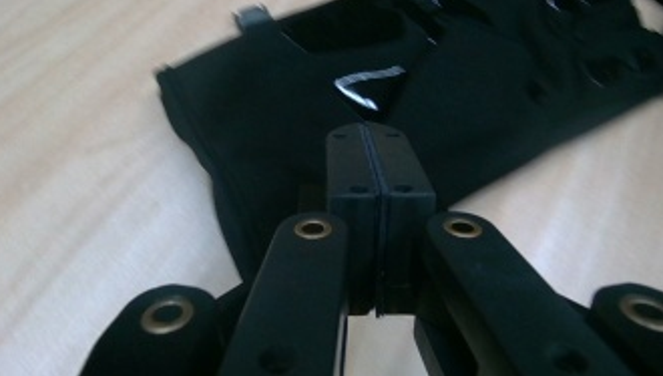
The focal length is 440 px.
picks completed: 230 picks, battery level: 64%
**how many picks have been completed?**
230 picks have been completed.

**How far does the camera sit from the spot seen at (260, 117)? Roughly is fine. Use a full sentence.**
From the lens, the spot seen at (260, 117) is about 5 in away.

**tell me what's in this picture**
a black robot gripper with its jaws together is in front of a black fabric item lying on a light wood-look surface.

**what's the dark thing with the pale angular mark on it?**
it's a black fabric item that looks like a glove.

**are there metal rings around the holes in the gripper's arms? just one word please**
yes

**depth of the point at (133, 290)
Roughly is fine. Use a full sentence.**
The scene depth at the point at (133, 290) is 5 in.

**Taking 9 in as the threshold, is the point at (629, 1) beyond it from the camera?**
No

**Roughly how far is the point at (133, 290) from the point at (372, 332) in the actual scene? Roughly is fine. Use a full sentence.**
The real-world distance between the point at (133, 290) and the point at (372, 332) is approximately 3 in.

